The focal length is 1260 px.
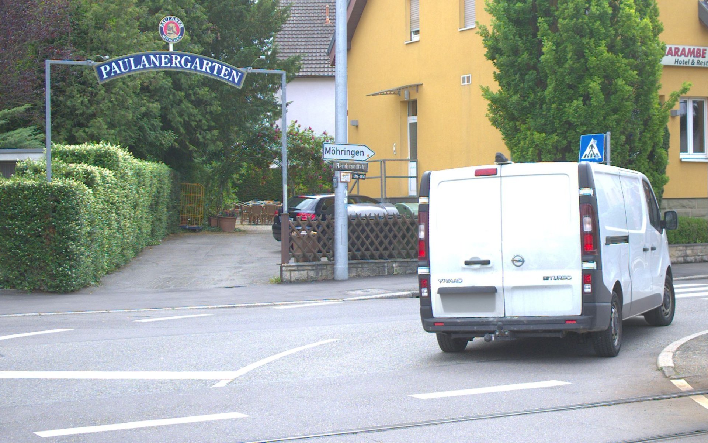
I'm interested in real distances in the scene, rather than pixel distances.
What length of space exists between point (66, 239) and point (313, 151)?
21.0 metres

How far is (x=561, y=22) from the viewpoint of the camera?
27.8 m

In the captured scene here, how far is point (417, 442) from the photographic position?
8292 millimetres

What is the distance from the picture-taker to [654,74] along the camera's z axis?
1101 inches

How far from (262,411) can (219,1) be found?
106 feet

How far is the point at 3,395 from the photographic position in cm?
1065

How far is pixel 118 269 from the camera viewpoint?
1004 inches

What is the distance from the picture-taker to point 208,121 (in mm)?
39552

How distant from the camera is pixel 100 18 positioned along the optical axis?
3342cm

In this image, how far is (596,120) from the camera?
26.7m

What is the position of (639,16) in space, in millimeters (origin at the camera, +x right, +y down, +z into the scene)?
(6062, -4206, 26636)

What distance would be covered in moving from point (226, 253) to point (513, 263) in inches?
765

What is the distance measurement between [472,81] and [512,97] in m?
3.63

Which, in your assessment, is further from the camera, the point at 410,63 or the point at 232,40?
the point at 232,40

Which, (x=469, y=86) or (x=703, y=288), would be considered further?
(x=469, y=86)

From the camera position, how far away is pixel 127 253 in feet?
85.5

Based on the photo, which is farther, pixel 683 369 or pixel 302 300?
pixel 302 300

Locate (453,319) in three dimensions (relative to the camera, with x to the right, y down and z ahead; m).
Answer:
(0.97, 0.97, 12.15)

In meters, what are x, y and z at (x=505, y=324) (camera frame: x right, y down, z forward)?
(1.45, 1.00, 11.92)

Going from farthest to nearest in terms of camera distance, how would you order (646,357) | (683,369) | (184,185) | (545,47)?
(184,185)
(545,47)
(646,357)
(683,369)

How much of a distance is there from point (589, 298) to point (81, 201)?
12367 mm

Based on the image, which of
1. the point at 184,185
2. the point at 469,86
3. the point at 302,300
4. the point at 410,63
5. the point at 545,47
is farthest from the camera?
the point at 184,185

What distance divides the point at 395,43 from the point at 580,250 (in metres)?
24.6
